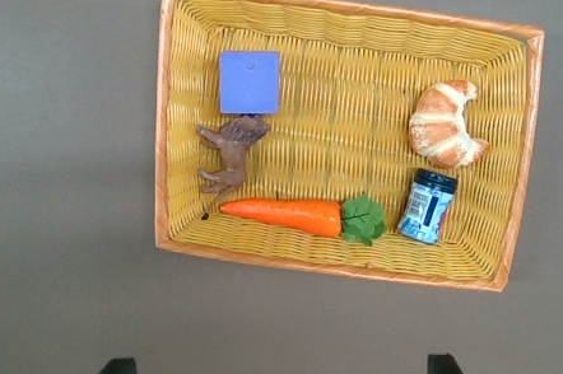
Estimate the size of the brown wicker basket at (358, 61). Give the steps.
Physical size ≈ 39.7 cm
Edges: (156, 115), (529, 161)
Size in pixels = √((529 − 156)² + (161 − 115)²) = 376 px
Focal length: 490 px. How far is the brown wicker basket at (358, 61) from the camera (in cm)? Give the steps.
Depth = focal length × physical size ÷ size in pixels = 490 × 39.7 ÷ 376 = 51.7 cm
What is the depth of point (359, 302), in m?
0.61
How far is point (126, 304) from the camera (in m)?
0.61
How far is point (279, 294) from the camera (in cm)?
61.0
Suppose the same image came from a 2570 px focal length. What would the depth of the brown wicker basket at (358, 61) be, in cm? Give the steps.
Depth = focal length × physical size ÷ size in pixels = 2570 × 39.7 ÷ 376 = 271.4 cm
